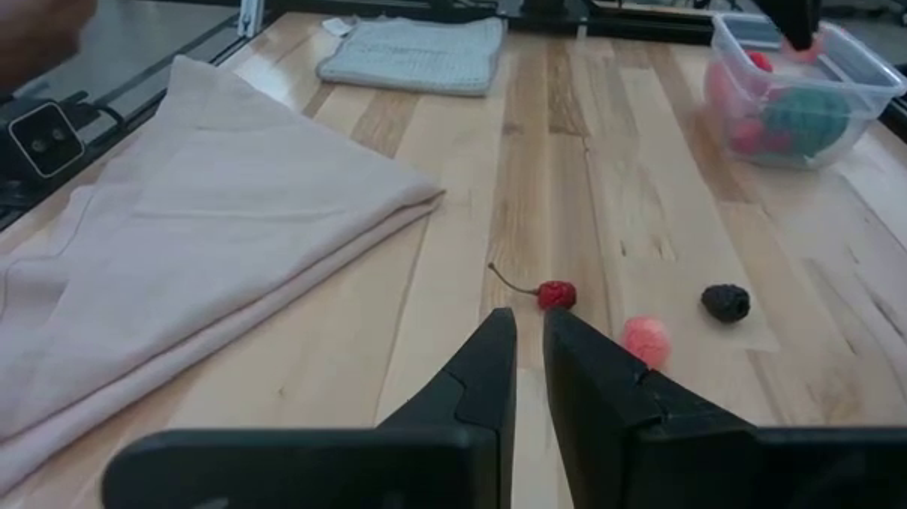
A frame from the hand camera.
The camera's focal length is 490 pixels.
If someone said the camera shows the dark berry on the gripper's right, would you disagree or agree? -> Agree.
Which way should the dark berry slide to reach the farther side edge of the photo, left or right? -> Left.
